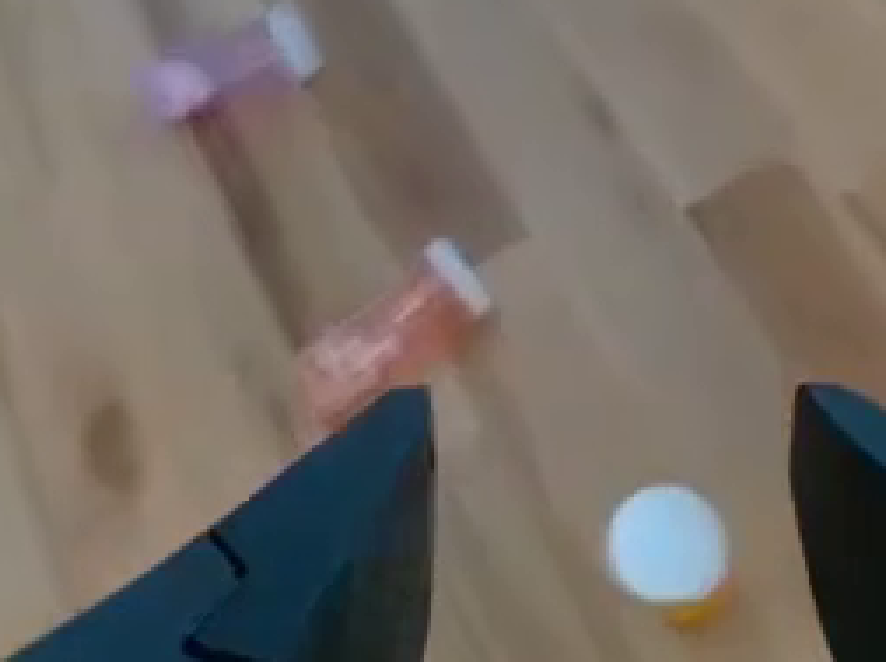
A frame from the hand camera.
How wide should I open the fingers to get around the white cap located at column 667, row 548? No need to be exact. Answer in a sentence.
The physical width of the white cap located at column 667, row 548 comes out to 1 inch.
